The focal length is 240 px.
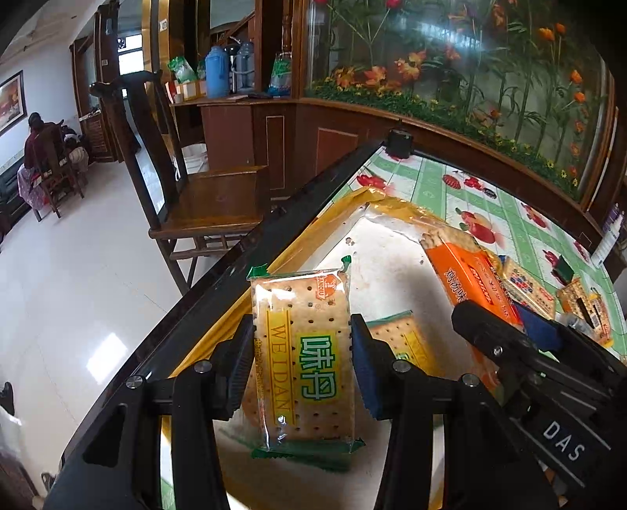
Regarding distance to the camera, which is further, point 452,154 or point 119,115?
point 452,154

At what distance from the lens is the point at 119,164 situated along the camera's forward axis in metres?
2.429

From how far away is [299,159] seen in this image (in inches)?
54.06

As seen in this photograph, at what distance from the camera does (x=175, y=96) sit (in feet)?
4.135

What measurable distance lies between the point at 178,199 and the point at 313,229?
81.2 centimetres

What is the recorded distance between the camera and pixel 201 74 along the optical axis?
1.246m

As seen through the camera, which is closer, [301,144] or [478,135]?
[478,135]

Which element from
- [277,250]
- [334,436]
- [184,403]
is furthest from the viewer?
[277,250]

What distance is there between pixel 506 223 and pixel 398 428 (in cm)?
46.9

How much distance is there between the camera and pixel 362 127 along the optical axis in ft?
3.551

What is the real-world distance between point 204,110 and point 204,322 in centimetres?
150.0

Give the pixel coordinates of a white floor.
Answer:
[85, 274]

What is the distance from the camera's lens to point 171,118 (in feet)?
2.442

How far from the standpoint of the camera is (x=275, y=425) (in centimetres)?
9.0

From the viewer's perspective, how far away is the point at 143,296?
1.075m

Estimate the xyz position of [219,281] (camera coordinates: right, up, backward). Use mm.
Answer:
(-78, -23, -220)

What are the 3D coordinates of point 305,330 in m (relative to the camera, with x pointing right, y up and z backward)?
(0.002, -0.032, -0.103)

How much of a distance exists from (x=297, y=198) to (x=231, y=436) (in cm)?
28.4

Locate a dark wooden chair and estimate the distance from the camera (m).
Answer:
(196, 188), 0.884 m
